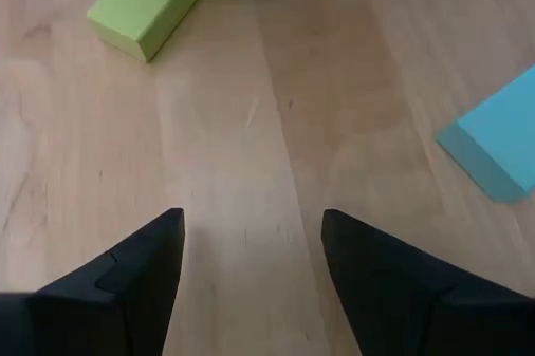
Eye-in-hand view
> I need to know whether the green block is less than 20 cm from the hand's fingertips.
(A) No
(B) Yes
(B) Yes
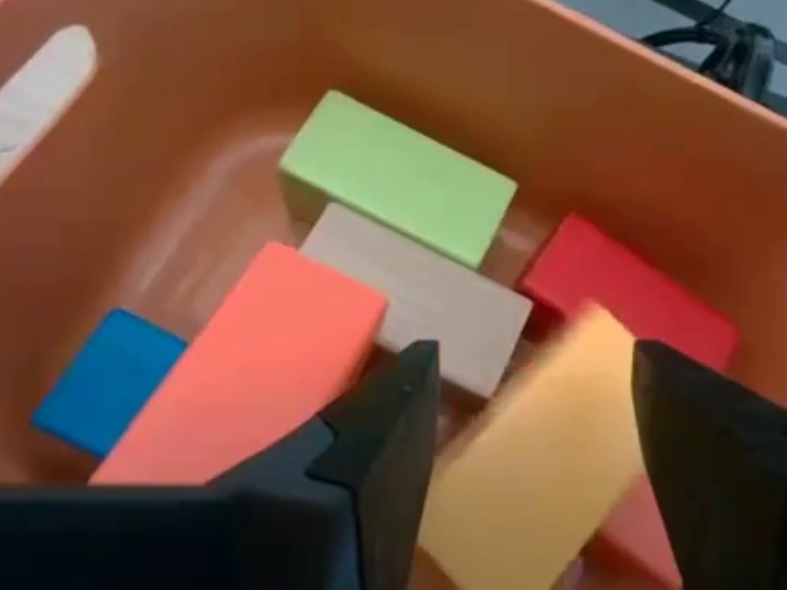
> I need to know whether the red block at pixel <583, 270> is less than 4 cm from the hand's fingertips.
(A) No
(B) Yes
(A) No
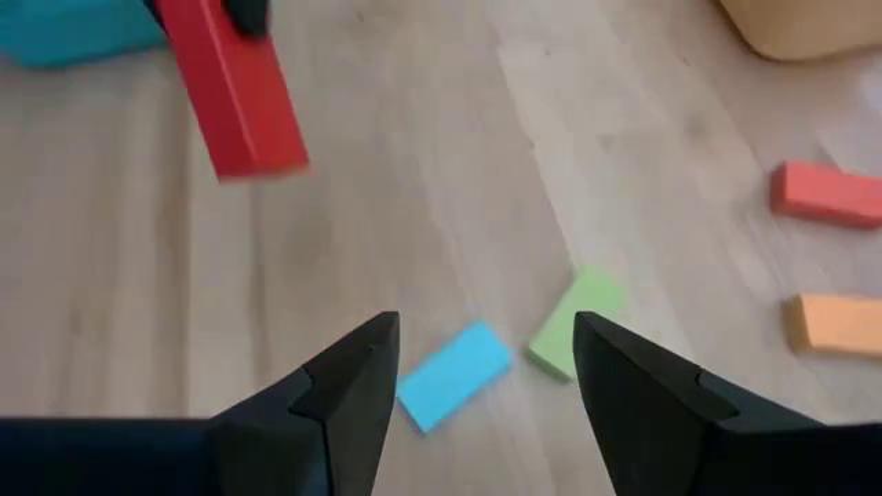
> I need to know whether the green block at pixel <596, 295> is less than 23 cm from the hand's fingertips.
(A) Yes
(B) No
(A) Yes
